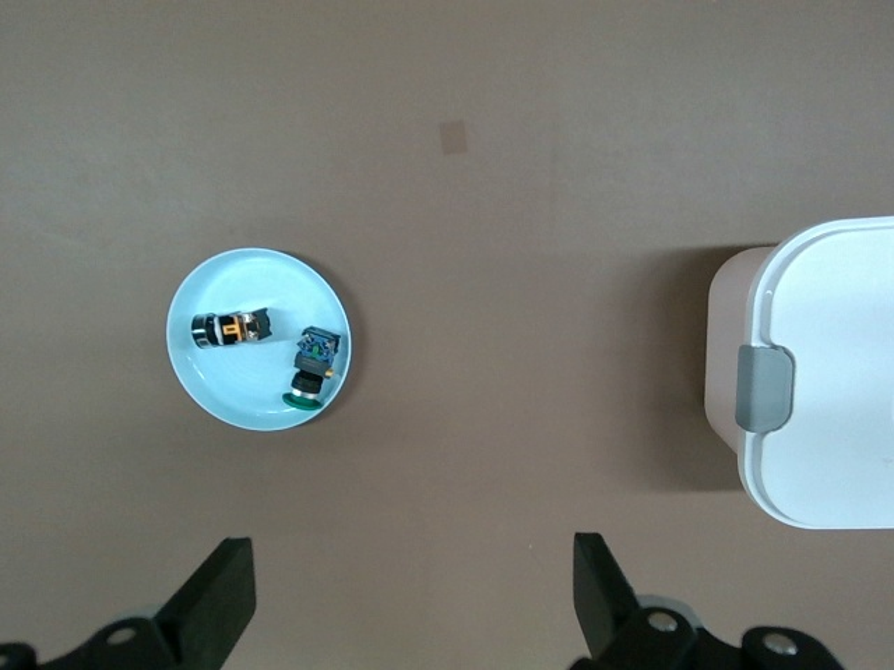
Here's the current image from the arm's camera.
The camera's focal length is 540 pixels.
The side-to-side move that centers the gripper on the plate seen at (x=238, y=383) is 0.211 meters left.
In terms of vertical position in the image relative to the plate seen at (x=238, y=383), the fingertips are further down.
